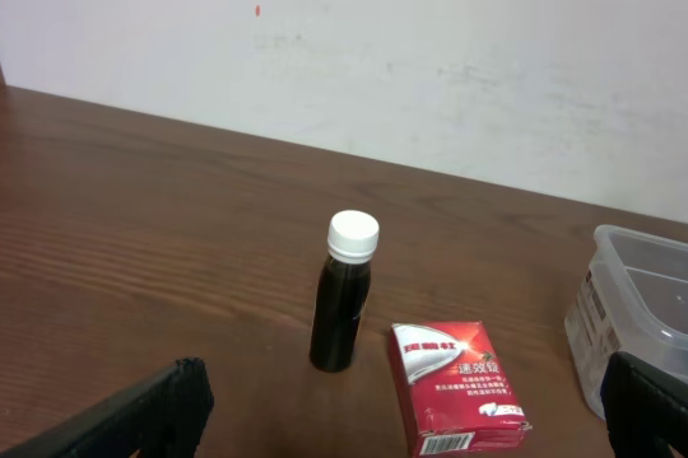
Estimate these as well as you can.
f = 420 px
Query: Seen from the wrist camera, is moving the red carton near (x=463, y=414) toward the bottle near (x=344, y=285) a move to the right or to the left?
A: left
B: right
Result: A
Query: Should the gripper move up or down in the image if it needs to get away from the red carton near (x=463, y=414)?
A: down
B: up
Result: B
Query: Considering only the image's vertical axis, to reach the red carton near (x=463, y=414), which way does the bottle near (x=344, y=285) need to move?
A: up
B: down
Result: B
